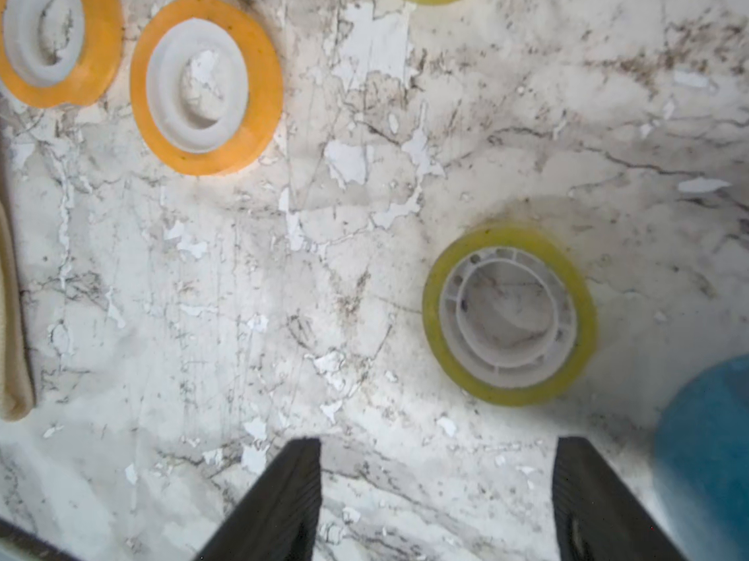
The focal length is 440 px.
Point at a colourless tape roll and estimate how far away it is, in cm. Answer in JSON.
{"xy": [506, 306], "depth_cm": 13.3}
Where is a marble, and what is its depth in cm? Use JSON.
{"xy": [739, 83], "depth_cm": 11.4}
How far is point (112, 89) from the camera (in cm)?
16.2
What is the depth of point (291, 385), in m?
0.154
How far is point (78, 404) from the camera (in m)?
0.179
